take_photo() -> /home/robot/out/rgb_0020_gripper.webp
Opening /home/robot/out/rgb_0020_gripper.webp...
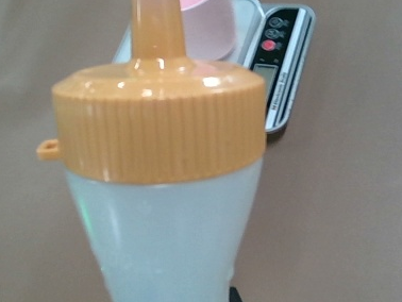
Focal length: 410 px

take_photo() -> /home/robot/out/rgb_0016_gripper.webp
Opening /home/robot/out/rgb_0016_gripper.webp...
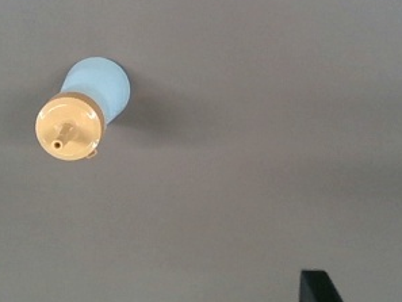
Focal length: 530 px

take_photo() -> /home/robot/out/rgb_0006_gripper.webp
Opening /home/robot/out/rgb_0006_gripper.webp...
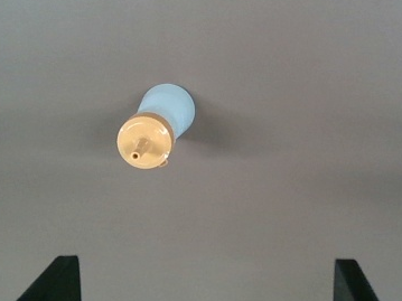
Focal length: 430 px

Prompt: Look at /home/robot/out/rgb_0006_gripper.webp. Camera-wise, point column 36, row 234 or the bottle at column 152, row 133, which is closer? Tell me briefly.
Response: Looks like the bottle at column 152, row 133.

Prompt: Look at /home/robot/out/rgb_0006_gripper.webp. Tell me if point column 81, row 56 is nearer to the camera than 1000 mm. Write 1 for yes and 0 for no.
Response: 1

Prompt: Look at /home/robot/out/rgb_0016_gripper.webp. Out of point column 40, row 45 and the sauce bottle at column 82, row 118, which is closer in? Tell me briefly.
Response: The sauce bottle at column 82, row 118.

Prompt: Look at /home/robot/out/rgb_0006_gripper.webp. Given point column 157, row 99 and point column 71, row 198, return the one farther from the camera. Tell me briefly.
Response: The farther one is point column 71, row 198.

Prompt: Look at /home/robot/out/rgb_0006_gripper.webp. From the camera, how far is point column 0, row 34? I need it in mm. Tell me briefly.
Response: Point column 0, row 34 sits about 571 mm away.

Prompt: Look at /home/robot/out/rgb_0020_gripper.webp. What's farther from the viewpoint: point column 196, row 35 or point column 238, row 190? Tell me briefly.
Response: My answer is point column 196, row 35.

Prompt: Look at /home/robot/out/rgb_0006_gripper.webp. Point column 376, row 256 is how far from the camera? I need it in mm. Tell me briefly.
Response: Around 601 mm.

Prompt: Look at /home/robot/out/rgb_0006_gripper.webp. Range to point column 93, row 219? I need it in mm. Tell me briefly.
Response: 635 mm or so.

